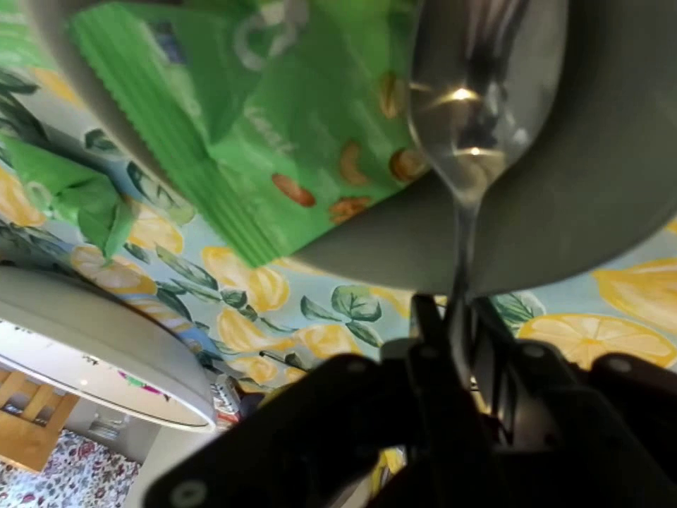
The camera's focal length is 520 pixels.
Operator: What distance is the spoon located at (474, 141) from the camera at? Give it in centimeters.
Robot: 13.1 centimeters.
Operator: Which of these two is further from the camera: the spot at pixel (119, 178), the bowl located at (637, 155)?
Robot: The spot at pixel (119, 178).
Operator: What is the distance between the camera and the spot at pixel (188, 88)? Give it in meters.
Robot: 0.130 meters.
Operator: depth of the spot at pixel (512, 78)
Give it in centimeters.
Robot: 12.3 centimeters.
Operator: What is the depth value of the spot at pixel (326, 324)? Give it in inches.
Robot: 15.7 inches.
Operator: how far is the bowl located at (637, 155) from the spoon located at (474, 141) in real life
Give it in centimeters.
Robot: 3.8 centimeters.
